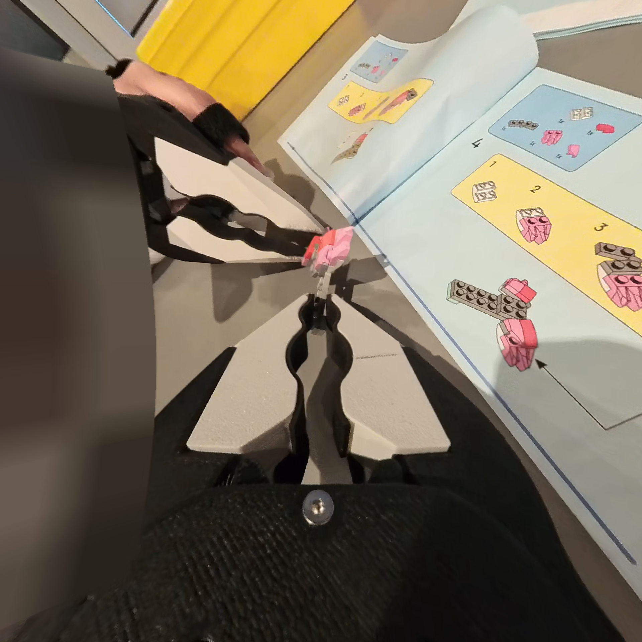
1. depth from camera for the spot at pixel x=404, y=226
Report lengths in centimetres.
It's 16.0 cm away.
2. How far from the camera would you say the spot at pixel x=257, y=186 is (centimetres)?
It's about 15.2 cm away.
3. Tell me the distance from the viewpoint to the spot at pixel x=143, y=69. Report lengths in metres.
It's about 0.160 m away.
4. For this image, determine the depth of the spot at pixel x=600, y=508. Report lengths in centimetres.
Roughly 8.4 cm from the viewpoint.
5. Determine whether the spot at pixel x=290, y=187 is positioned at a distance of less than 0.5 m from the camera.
yes
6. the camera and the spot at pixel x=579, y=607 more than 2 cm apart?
yes
